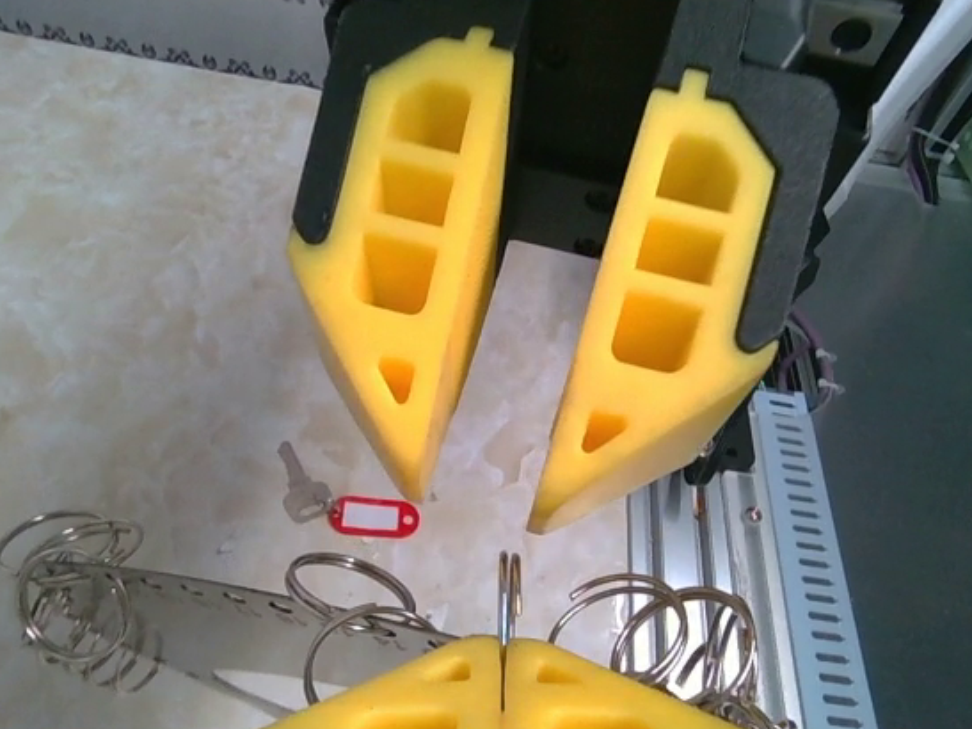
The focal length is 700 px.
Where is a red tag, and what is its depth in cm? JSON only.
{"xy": [354, 516], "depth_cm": 38.2}
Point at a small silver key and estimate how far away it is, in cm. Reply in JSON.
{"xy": [306, 502], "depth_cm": 38.4}
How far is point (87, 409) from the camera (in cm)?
39.9
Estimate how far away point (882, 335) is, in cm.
52.9
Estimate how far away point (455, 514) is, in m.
0.393
